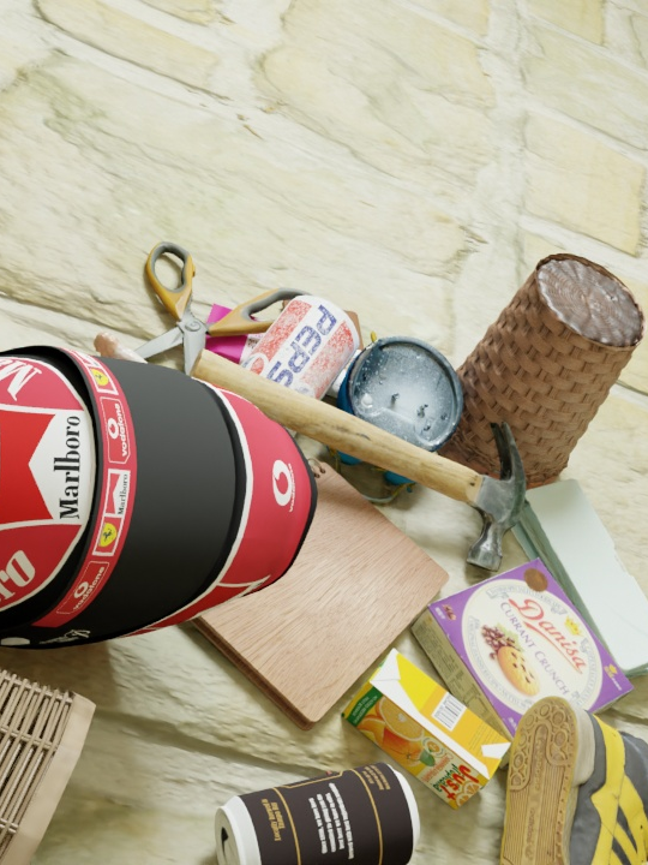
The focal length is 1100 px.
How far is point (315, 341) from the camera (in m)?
1.12
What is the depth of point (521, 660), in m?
0.93
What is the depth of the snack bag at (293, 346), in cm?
108.1
